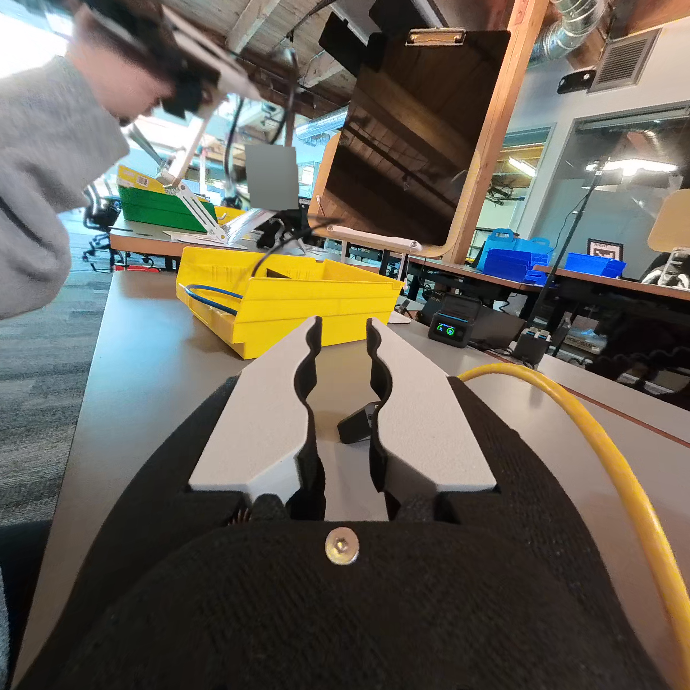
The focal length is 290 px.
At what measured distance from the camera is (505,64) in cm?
245.5

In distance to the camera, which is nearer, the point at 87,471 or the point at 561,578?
the point at 561,578

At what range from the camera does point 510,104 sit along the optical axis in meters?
2.555

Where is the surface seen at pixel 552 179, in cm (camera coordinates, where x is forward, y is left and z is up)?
(335.5, -240.5, 191.8)

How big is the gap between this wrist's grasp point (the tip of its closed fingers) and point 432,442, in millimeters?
91

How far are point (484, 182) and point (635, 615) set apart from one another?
3315mm

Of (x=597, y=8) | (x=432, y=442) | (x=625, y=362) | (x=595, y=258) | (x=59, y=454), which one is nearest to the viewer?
(x=432, y=442)

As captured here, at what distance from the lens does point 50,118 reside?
22.1 cm

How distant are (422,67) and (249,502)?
0.845m

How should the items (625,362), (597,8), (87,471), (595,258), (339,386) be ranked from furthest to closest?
(597,8)
(595,258)
(625,362)
(339,386)
(87,471)

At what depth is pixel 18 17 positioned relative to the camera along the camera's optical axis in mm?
3533

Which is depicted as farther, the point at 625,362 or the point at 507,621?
the point at 625,362

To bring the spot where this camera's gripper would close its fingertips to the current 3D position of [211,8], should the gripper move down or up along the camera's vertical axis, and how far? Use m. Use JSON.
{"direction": "up", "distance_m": 4.729}

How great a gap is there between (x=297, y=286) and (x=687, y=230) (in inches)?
66.53

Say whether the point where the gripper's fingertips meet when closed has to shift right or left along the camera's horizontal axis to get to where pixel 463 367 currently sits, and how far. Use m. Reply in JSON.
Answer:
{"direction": "right", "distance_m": 0.189}

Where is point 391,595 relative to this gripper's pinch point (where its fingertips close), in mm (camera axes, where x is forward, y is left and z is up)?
(-109, -7, -52)

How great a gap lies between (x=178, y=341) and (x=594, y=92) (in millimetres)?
4627

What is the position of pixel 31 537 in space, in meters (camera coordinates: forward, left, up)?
(0.260, 0.282, -0.173)

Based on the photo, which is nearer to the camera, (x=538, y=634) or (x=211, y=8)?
(x=538, y=634)

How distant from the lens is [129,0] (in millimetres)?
225

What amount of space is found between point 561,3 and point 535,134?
1.615m

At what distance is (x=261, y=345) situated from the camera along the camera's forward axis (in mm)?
352

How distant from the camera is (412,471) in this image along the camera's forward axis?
0.066 metres

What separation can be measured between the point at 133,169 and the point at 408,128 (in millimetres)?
860

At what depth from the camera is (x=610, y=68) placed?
2852 millimetres

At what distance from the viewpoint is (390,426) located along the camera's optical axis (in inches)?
3.05

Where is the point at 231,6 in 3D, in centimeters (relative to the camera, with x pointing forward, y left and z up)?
(398.1, 155.4, 465.8)
